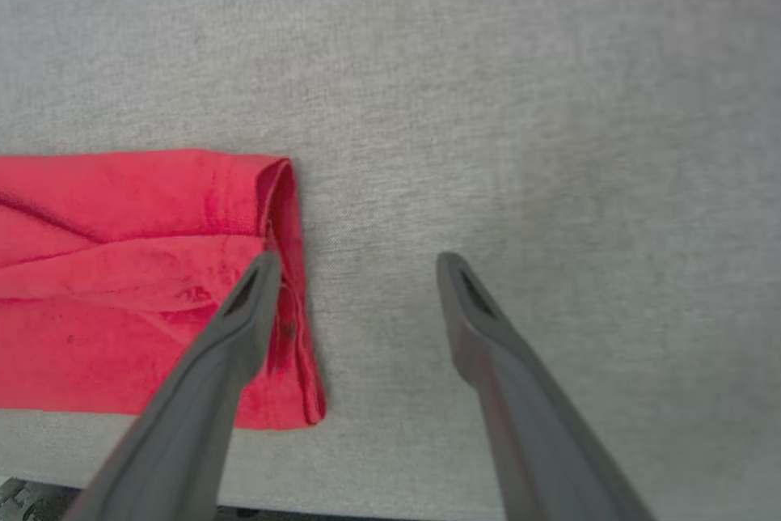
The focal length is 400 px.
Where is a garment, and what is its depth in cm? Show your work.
Pixel: (39, 271)
Edge pixels: (80, 155), (80, 411)
Apparent size = 411 - 155 = 256 px
True size ≈ 11.5 cm
Distance from the camera = focal length * true size / apparent size = 400 * 11.5 / 256 = 18.0 cm
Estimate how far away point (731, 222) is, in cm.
12.4
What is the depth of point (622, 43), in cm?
13.1
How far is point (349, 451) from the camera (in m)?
0.16
